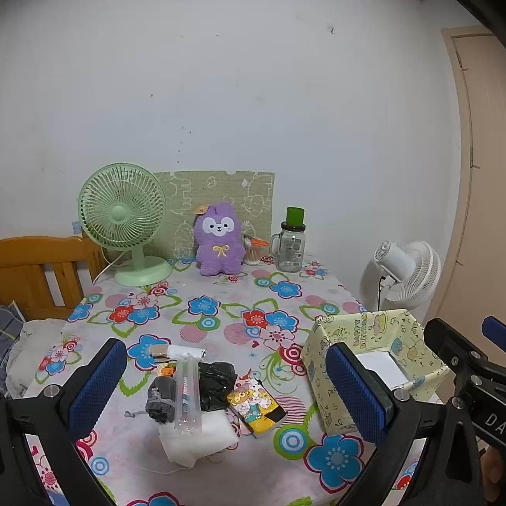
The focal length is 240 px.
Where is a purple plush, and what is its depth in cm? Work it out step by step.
Position in the image: (221, 241)
Edges: (195, 242), (242, 237)
Size in pixels = √((242 - 195)² + (242 - 237)²) = 47 px
Real size ≈ 13.8 cm
Distance = focal length · real size / size in pixels = 240 · 13.8 / 47 = 70.5 cm
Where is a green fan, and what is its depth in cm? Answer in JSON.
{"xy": [123, 222], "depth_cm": 50.2}
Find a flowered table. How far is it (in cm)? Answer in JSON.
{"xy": [207, 311], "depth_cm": 52.0}
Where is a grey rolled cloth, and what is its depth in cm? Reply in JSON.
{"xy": [162, 401], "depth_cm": 25.5}
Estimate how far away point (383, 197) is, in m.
0.775
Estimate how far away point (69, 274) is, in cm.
73.9
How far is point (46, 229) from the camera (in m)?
0.689
